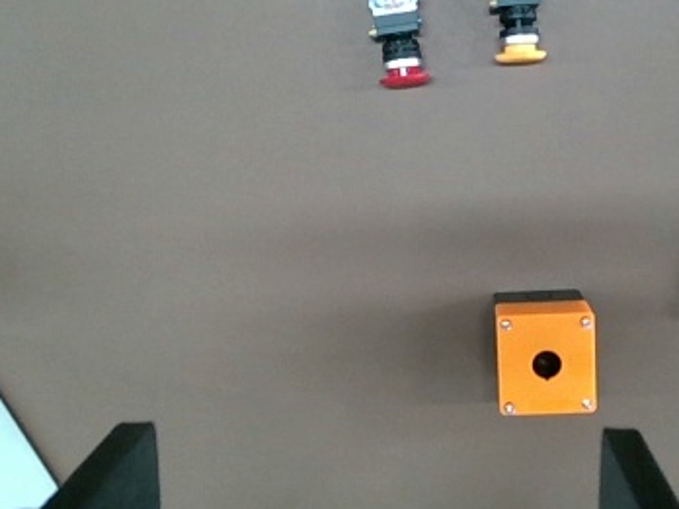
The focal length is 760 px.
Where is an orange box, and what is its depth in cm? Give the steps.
Location: (545, 326)
Opposite edges: (498, 354), (594, 350)
Apparent size = √((594 − 498)² + (354 − 350)²) = 96 px
Actual size ≈ 7.1 cm
Depth = focal length × actual size / apparent size = 760 × 7.1 / 96 = 56.2 cm
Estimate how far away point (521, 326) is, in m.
0.557
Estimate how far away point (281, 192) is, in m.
0.613
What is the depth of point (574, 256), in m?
0.612
